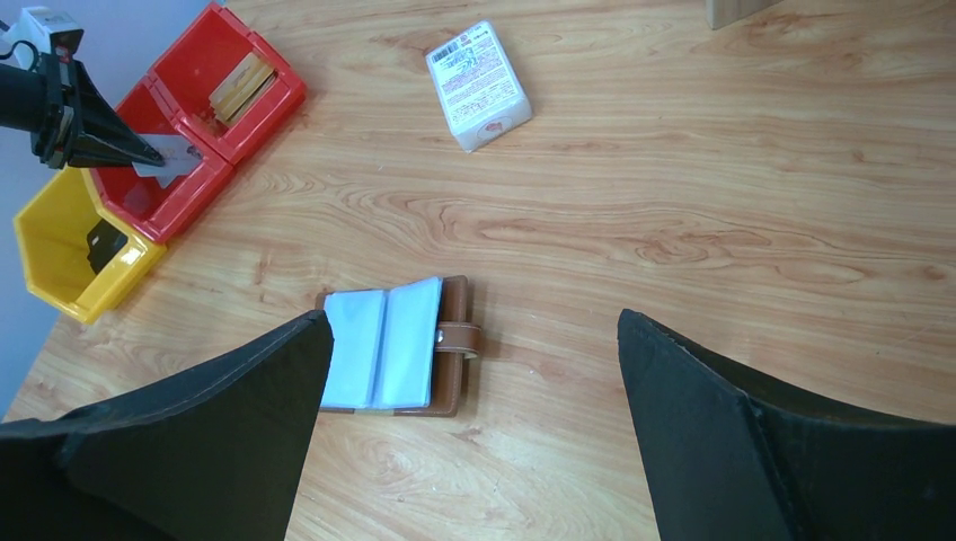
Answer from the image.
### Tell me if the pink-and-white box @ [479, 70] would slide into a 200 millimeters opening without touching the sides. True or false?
True

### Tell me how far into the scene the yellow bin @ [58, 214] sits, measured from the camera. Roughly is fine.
Approximately 598 millimeters

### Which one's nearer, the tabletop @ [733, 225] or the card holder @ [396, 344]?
The tabletop

